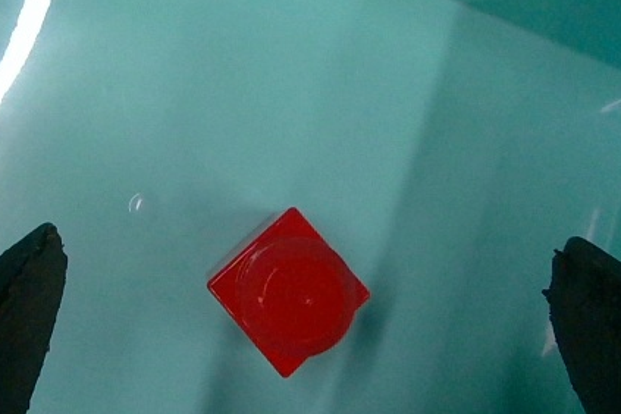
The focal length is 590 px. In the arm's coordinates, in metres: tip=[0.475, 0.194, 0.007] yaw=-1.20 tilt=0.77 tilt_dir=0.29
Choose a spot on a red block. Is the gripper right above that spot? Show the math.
Red block: at (288, 291)
Spot straight below the gripper: (277, 258)
Error right in the picture ≈ 0.002 m
Error up in the picture ≈ -0.007 m
Picture right, in the arm's axes = (cos(yaw), sin(yaw)) = (cos(-1.20), sin(-1.20)) = (0.362, -0.932)
Picture up, in the arm's axes = (-sin(yaw), cos(yaw)) = (0.932, 0.362)
Move = error right × picture right + error up × picture up = 0.002 × (0.362, -0.932) + (-0.007) × (0.932, 0.362) = (-0.006, -0.004) m
Goal = tip + move = (0.475, 0.194) + (-0.006, -0.004) = (0.469, 0.190) m
Length of the move = √((-0.006)² + (-0.004)²) = 0.007 m
Lined up (within 0.02 m)? 0.007 < 0.02, so yes
